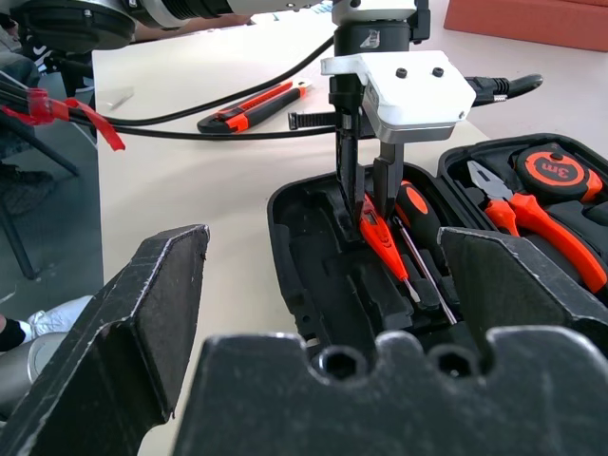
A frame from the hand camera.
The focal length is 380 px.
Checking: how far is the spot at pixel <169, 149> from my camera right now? The distance from the camera to the spot at pixel <169, 149> is 15.3 in.
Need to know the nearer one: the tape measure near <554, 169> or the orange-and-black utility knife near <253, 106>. For the tape measure near <554, 169> versus the orange-and-black utility knife near <253, 106>, closer to the camera is the tape measure.
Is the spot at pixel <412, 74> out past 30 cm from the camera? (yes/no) no
